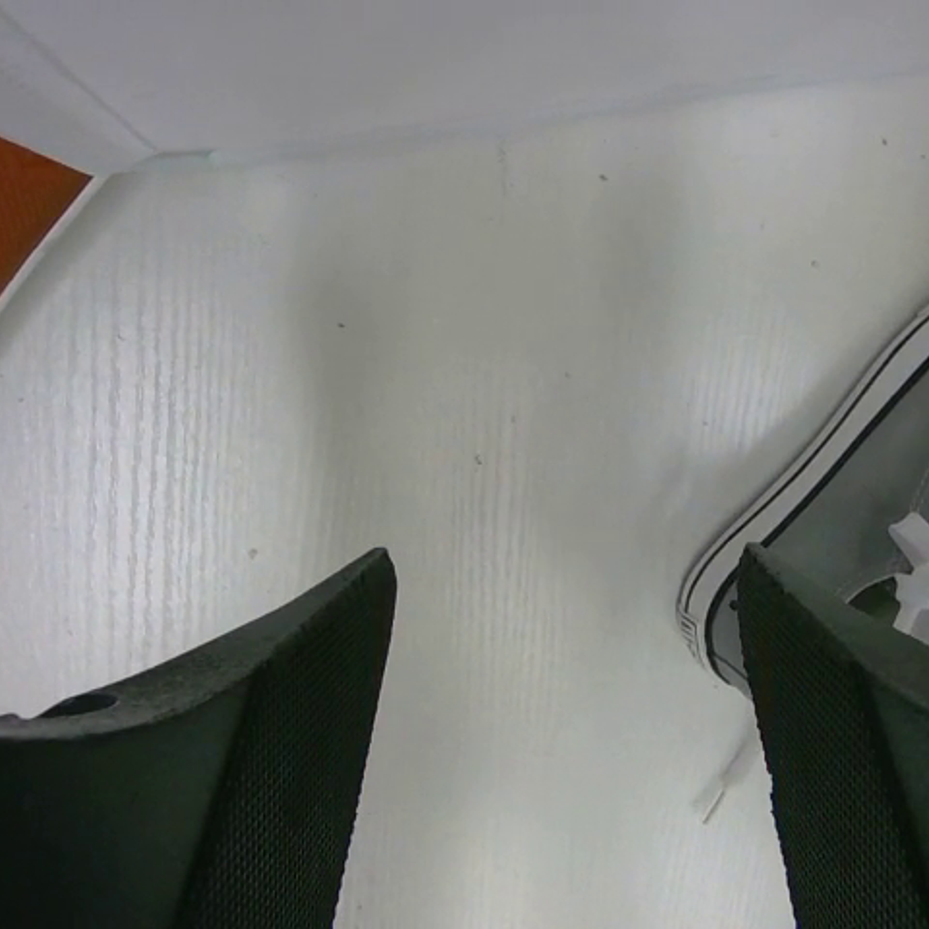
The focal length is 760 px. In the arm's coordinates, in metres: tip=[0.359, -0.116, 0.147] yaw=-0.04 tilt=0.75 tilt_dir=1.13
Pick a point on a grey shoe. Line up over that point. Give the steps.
Grey shoe: at (916, 502)
Spot straight below the gripper: (436, 448)
Gap right in the image ≈ 0.178 m
Gap up in the image ≈ -0.025 m
Image right, in the arm's axes = (cos(yaw), sin(yaw)) = (cos(-0.04), sin(-0.04)) = (0.999, -0.040)
Image up, in the arm's axes = (-sin(yaw), cos(yaw)) = (0.040, 0.999)
Move = gap right × image right + gap up × image up = 0.178 × (0.999, -0.040) + (-0.025) × (0.040, 0.999) = (0.177, -0.032) m
New position = tip + move = (0.359, -0.116) + (0.177, -0.032) = (0.536, -0.148) m
Distance to move = √(0.177² + (-0.032)²) = 0.180 m
Lined up to begin with (within 0.02 m)? 0.180 ≥ 0.02, so no
